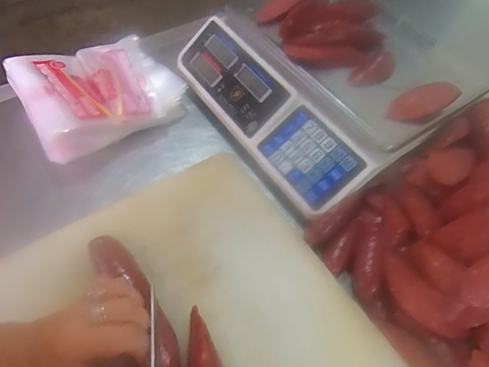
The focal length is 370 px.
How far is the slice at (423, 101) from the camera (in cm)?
42.3
